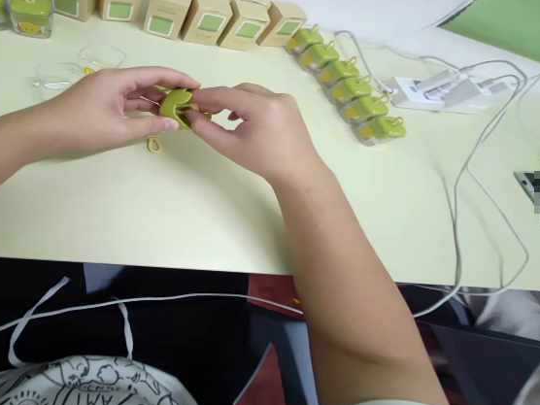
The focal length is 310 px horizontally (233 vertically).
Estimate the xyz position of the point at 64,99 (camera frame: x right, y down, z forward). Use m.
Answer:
(-0.153, -0.102, 0.191)

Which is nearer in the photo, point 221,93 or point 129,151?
point 221,93

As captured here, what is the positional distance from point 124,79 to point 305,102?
32.3 centimetres

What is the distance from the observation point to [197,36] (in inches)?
15.56

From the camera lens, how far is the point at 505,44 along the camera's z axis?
2.313 feet

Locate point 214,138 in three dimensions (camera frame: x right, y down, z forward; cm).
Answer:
(-4.7, -7.3, 25.8)

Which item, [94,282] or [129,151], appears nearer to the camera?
[129,151]

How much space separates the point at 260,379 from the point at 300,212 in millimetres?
389

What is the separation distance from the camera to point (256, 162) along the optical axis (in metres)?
0.261

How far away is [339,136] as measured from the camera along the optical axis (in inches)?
18.79

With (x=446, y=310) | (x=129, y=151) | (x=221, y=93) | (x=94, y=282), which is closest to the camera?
(x=221, y=93)

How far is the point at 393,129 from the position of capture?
0.477 m

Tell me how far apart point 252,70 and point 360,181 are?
0.262 metres

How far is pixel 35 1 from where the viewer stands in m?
0.246

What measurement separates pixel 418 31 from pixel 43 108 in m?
0.725

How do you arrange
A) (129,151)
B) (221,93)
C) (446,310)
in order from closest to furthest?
(221,93)
(129,151)
(446,310)

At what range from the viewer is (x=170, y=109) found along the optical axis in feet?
0.822

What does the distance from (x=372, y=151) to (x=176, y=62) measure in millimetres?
325

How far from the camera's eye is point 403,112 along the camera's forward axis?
23.19 inches

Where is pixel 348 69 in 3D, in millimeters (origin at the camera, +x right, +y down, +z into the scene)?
(117, -268, 487)

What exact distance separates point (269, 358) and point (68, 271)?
0.326 m

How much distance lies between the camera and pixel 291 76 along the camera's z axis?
48.3 centimetres
